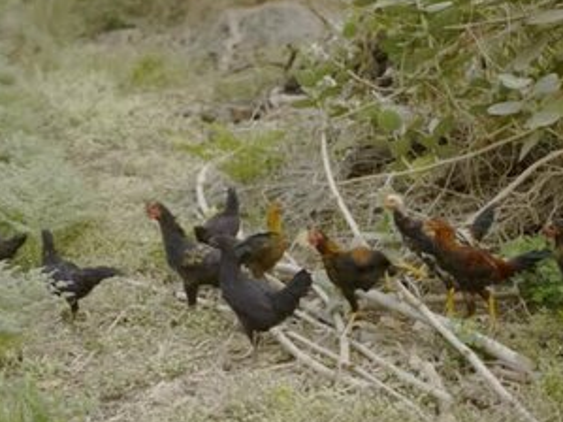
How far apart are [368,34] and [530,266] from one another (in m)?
3.64

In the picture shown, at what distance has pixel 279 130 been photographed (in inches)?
349

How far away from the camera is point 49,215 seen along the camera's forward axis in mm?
6941

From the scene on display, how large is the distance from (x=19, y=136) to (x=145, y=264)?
2.89 metres

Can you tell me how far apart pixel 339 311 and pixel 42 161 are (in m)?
3.44

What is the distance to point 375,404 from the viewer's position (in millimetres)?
4417

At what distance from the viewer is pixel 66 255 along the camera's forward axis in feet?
22.5

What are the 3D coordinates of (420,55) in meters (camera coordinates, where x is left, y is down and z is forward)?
(-0.76, -0.85, 5.56)

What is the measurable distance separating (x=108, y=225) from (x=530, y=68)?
3338mm

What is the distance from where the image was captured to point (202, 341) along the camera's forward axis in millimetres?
5470

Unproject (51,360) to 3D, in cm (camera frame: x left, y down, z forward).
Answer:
(120, 78, 510)

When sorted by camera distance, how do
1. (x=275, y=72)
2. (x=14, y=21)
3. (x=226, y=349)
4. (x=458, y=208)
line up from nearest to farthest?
(x=226, y=349)
(x=458, y=208)
(x=275, y=72)
(x=14, y=21)

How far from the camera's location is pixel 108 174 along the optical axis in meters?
9.09

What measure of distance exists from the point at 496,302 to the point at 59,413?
8.70 feet

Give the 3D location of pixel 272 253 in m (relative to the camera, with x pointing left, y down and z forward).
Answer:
(0.06, 0.24, 5.72)

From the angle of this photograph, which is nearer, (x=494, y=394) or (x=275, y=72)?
(x=494, y=394)

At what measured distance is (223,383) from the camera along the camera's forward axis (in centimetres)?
486

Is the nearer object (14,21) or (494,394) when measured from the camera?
(494,394)

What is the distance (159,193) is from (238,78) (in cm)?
459

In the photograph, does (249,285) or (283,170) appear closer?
(249,285)

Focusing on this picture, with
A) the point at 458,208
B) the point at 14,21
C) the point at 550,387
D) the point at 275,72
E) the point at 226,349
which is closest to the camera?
the point at 550,387

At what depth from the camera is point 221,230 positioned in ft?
21.0

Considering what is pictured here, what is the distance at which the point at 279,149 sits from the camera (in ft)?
27.5
